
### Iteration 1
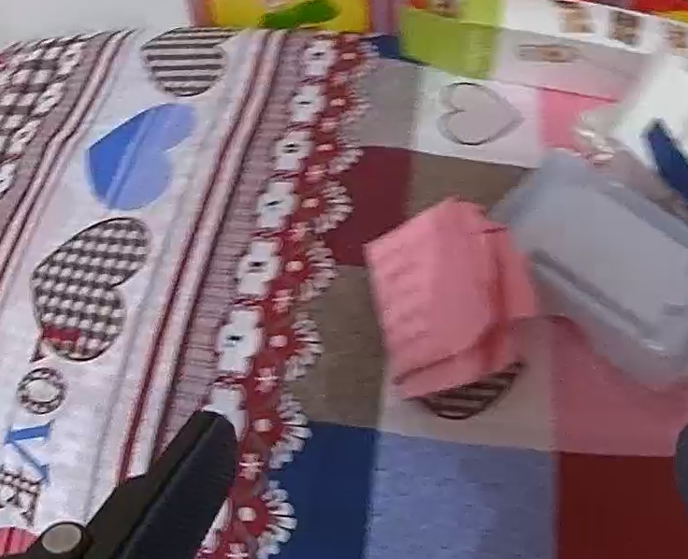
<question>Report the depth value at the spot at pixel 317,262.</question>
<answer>about 0.271m</answer>
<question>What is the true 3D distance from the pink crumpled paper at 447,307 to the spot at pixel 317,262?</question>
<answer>about 0.070m</answer>
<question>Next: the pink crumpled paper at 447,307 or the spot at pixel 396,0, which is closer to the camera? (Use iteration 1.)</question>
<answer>the pink crumpled paper at 447,307</answer>
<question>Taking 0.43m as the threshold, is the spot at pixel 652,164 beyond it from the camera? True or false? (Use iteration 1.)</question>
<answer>false</answer>

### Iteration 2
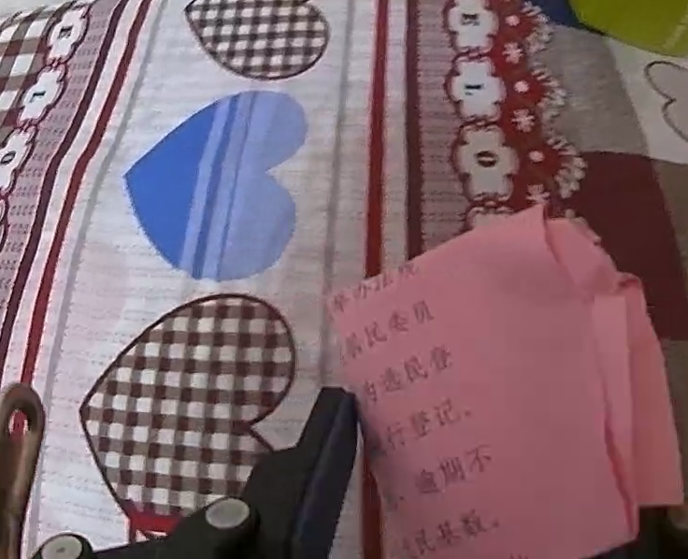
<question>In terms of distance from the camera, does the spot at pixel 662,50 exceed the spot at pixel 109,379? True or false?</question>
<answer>true</answer>
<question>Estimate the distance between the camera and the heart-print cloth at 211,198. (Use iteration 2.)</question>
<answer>about 0.198m</answer>
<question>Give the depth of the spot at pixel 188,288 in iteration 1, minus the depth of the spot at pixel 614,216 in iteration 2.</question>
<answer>0.077m</answer>
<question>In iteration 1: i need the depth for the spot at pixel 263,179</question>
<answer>about 0.298m</answer>
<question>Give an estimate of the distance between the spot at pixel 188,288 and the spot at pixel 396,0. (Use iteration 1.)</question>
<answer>about 0.226m</answer>
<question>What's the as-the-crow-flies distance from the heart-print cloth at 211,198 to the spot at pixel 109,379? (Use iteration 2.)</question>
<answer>about 0.071m</answer>
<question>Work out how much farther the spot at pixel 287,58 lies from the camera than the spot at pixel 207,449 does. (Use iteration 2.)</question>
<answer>about 0.070m</answer>
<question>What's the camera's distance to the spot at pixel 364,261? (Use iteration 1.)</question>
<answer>about 0.270m</answer>
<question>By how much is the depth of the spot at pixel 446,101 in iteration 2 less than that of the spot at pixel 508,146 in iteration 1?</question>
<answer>0.095m</answer>
